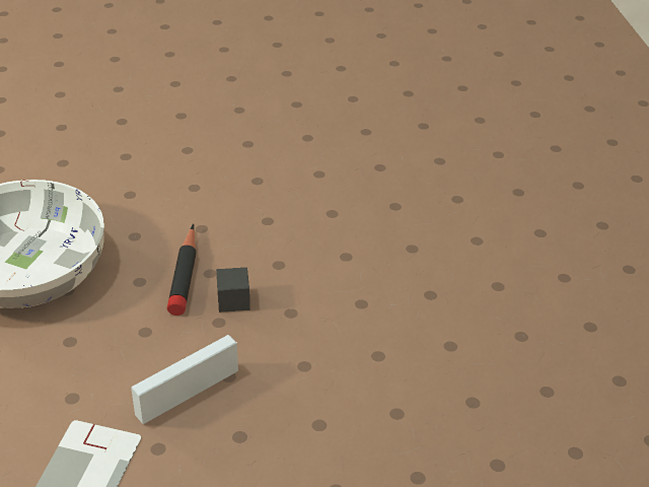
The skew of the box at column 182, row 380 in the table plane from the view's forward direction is 50 deg.
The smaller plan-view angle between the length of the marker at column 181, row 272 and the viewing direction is 1 deg.
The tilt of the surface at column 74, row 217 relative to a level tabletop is 56 deg.
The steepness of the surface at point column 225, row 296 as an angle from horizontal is 90 deg.
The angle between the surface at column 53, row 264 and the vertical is 90 deg.
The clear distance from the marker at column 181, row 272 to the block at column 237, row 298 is 2.2 centimetres.
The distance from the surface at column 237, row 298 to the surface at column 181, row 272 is 5.7 centimetres.
